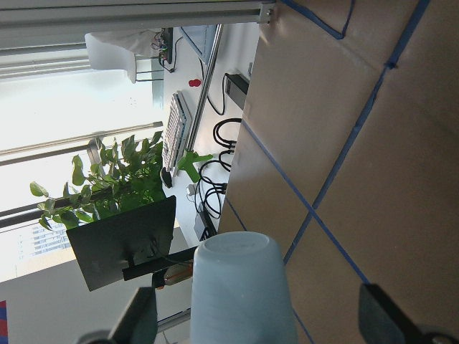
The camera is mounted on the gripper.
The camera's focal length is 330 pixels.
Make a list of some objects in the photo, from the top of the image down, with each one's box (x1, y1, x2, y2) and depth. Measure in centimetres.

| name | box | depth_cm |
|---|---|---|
| black power adapter | [224, 74, 249, 110] | 74.4 |
| red object | [189, 79, 202, 87] | 98.0 |
| computer keyboard | [162, 91, 192, 176] | 115.5 |
| black computer monitor | [67, 196, 176, 291] | 103.0 |
| black power adapter | [194, 209, 217, 241] | 120.6 |

